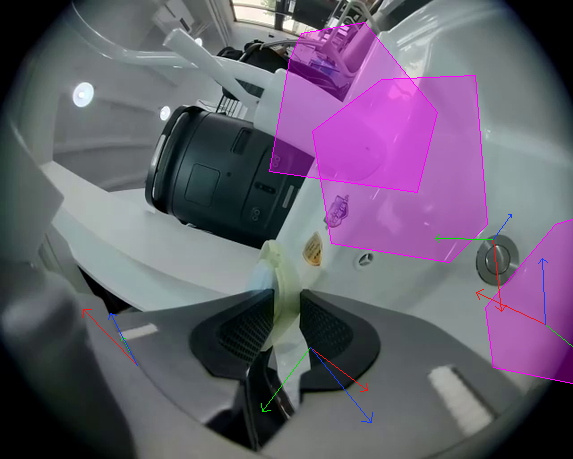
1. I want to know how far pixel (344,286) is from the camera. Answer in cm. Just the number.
13.9
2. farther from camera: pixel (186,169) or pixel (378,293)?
pixel (186,169)
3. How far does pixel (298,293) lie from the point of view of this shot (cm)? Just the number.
10.6
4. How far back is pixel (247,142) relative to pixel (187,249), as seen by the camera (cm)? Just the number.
10.7
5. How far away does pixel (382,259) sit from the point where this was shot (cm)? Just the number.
12.3
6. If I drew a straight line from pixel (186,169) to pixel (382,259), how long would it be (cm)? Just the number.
65.2
